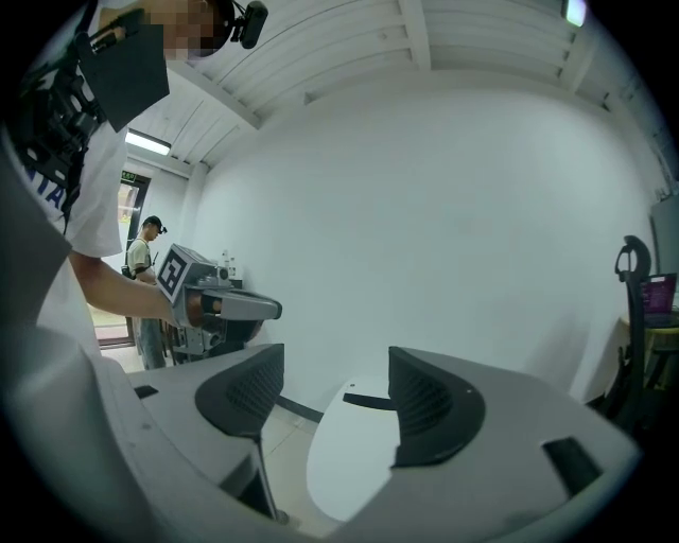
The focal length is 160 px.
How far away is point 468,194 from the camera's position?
62.7cm

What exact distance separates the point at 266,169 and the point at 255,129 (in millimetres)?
817

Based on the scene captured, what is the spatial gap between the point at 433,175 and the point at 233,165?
2.103 meters

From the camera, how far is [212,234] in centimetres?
159.1

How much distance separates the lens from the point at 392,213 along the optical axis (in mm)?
792

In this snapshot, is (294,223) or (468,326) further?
(294,223)

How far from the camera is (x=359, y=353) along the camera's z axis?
821 mm

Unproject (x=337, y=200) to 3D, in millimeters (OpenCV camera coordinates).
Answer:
(14, -420, 935)

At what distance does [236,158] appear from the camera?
157.1 cm

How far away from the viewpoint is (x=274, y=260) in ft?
3.693

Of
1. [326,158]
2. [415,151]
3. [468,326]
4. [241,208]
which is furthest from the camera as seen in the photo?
[241,208]

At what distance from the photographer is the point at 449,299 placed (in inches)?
25.64

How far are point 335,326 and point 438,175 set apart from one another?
39.81 inches

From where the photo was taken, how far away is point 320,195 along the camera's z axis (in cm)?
99.0

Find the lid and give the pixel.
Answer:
[350, 452]

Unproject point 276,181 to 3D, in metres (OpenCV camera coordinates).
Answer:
(-0.492, -0.730, 1.192)

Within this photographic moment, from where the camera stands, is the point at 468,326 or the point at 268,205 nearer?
the point at 468,326

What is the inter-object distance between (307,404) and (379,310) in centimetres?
88.5
